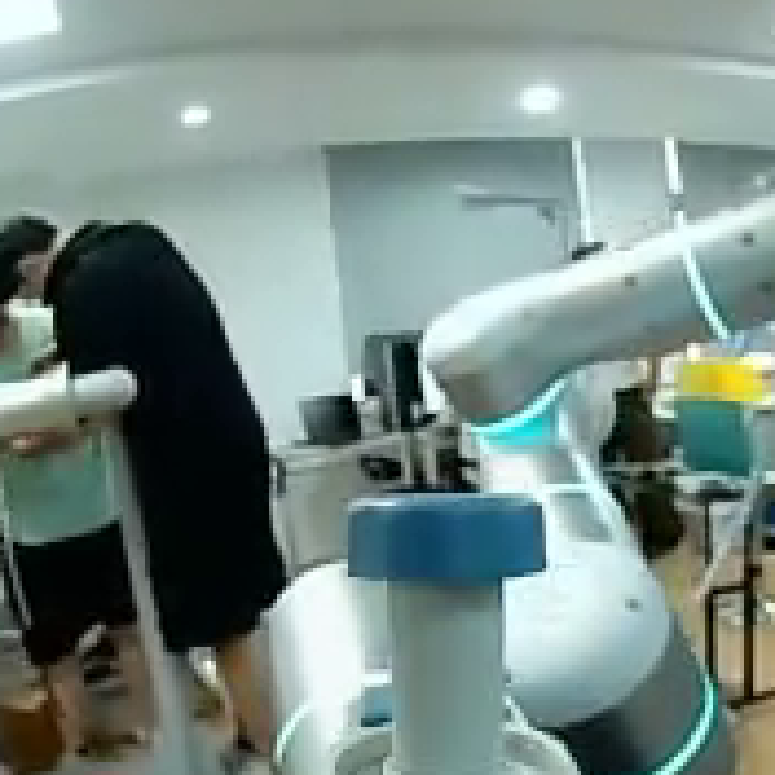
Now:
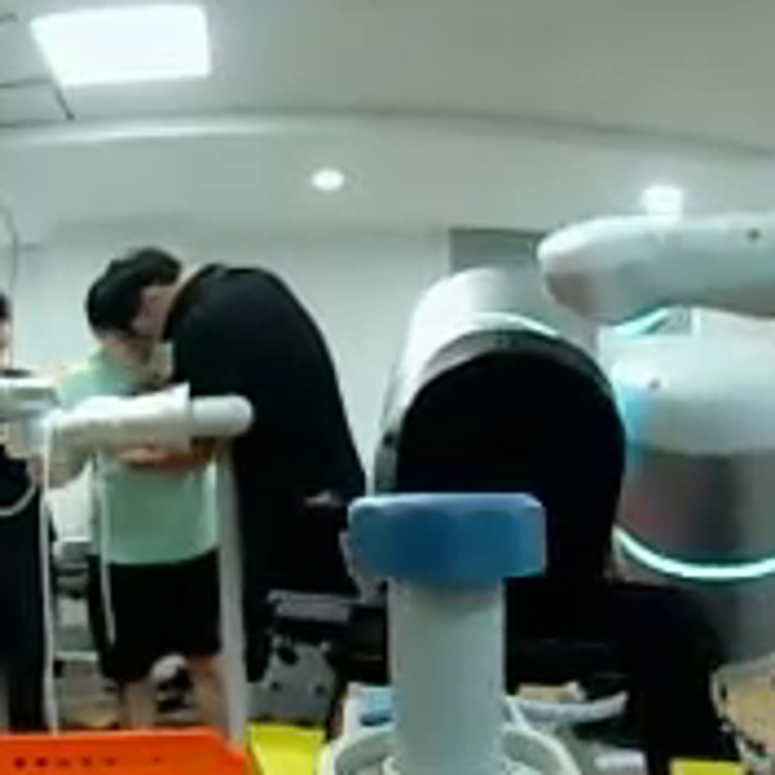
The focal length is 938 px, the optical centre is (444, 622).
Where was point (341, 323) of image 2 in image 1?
[221, 263]
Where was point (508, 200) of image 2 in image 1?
[381, 114]
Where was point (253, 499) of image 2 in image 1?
[147, 468]
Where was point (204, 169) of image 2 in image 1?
[67, 123]
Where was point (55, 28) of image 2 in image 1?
out of view
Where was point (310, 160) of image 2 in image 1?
[174, 100]
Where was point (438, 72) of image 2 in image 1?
out of view
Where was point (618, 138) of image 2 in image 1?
[488, 43]
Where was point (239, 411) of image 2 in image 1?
[123, 384]
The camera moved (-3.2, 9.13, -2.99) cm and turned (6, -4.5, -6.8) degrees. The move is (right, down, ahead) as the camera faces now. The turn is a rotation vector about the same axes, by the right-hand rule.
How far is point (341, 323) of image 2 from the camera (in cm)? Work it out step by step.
Match in image 1: (221, 263)
Lens distortion: too large to triangulate
Estimated depth: about 533.1 cm
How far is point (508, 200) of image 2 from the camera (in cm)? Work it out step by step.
Match in image 1: (381, 114)
Lens distortion: too large to triangulate
Estimated depth: about 478.3 cm
